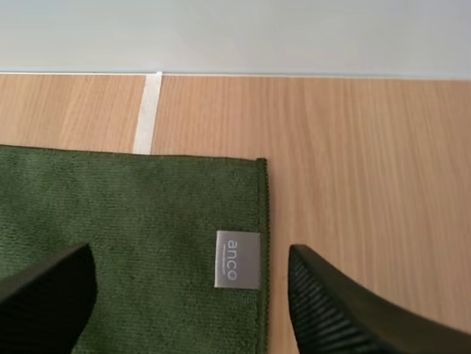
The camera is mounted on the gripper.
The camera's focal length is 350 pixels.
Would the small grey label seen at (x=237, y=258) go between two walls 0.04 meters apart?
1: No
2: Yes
2
